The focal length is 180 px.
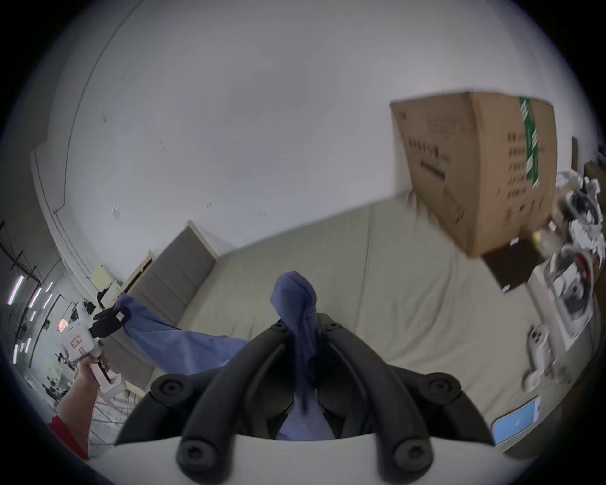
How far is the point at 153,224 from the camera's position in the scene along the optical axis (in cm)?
132.6

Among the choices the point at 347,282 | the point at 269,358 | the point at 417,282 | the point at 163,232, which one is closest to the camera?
the point at 269,358

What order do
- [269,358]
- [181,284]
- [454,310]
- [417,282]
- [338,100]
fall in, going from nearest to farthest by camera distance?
[269,358], [454,310], [417,282], [338,100], [181,284]

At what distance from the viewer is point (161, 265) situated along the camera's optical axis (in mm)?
901

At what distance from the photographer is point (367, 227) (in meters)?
0.815

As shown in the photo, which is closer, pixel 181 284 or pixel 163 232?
pixel 181 284

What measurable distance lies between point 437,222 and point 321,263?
0.543m

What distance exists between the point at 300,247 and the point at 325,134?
0.612 meters

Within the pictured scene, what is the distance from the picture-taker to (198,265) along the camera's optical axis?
1186 mm

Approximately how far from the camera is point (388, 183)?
3.024ft

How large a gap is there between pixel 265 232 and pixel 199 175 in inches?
24.13

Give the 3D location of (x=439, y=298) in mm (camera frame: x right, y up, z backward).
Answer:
(393, -160, -404)

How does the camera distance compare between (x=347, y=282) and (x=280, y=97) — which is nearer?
(x=347, y=282)

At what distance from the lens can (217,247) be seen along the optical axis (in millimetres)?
1366

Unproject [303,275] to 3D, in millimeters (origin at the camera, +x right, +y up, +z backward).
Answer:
(4, -140, -752)

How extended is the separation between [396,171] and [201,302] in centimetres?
138.0

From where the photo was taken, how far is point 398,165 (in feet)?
2.794

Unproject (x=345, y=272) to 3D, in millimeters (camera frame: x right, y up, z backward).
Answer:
(161, -112, -664)

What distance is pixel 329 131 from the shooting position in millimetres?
804

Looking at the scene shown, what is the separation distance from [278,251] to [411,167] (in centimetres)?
87.4

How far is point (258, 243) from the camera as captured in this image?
1224 millimetres

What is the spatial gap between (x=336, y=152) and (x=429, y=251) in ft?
2.184

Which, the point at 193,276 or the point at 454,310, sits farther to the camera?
the point at 193,276
